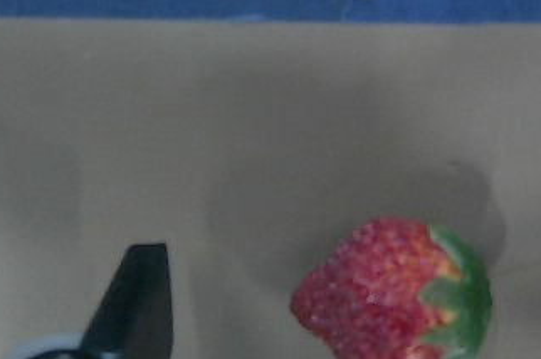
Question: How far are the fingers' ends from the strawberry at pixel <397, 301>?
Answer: 23mm

